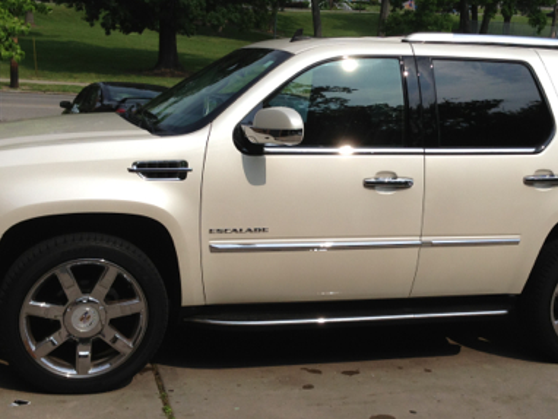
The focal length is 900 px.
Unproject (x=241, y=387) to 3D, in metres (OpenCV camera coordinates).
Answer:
(-0.21, 1.00, 5.02)

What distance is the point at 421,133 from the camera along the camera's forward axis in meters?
5.15

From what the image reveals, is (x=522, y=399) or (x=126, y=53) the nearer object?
(x=522, y=399)

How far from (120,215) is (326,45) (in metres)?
1.51

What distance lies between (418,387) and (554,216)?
132 cm

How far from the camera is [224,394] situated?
490 cm

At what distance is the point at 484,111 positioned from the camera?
17.4 feet

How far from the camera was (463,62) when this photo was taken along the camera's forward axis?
537 cm

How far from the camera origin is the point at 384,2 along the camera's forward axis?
61408 mm

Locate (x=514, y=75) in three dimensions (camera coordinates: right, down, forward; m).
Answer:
(1.43, -0.81, 5.45)

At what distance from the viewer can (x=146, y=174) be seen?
468 cm

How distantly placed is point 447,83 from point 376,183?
80cm

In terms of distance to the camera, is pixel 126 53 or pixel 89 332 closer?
pixel 89 332

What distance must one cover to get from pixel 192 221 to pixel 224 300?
50 centimetres

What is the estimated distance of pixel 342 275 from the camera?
502 centimetres

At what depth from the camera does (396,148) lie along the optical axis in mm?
5085

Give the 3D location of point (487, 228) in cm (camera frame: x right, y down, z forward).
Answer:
(122, 11, 524)

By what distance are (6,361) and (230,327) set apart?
4.32ft

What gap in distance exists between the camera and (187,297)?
4864mm

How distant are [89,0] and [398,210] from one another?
131 feet
